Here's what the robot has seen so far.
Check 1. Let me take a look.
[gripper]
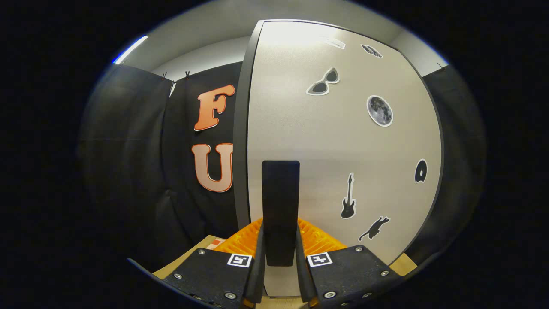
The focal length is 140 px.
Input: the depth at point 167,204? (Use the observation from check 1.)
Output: Close to 0.687 meters.
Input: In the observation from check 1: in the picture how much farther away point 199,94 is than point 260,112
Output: Just about 0.549 meters.
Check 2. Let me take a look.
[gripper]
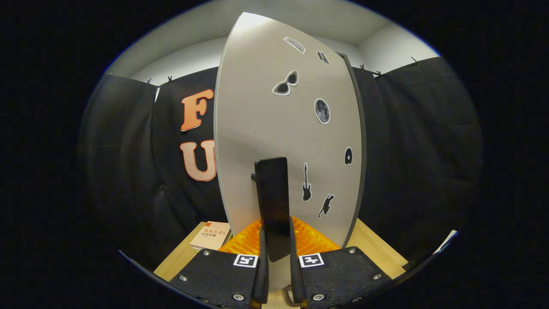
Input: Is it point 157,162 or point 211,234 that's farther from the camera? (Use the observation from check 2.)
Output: Point 157,162 is farther.
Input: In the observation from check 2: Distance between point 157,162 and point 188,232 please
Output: Estimated: 0.663 meters.
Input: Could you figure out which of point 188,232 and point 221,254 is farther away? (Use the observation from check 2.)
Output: Point 188,232 is deeper.
